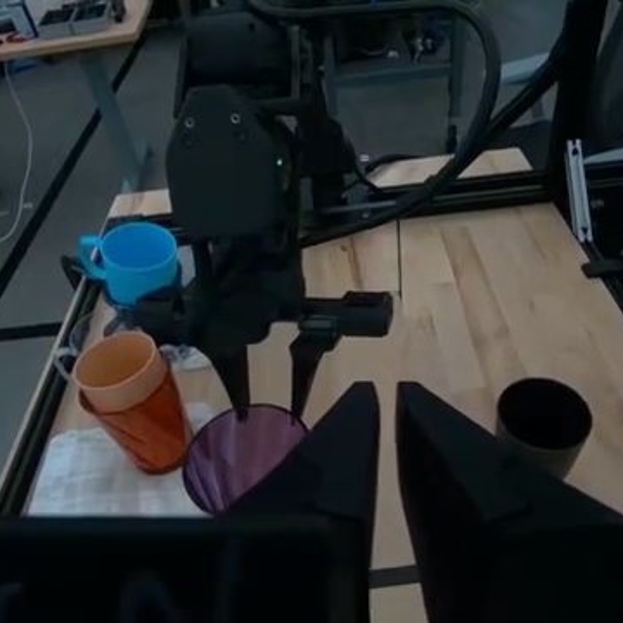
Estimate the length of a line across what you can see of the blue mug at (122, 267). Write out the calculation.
Real span ≈ 11.6 cm
Edge pixels: (91, 278), (177, 249)
Apparent span = √((177 − 91)² + (278 − 249)²) = 91 px
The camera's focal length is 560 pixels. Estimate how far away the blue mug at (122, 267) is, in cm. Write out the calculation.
Depth = focal length × real span ÷ apparent span = 560 × 11.6 ÷ 91 = 71.4 cm
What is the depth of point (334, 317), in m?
0.38
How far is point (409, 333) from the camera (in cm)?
68.8
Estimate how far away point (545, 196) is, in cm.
91.2
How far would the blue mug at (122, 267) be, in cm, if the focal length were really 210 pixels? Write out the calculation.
Depth = focal length × real span ÷ apparent span = 210 × 11.6 ÷ 91 = 26.8 cm
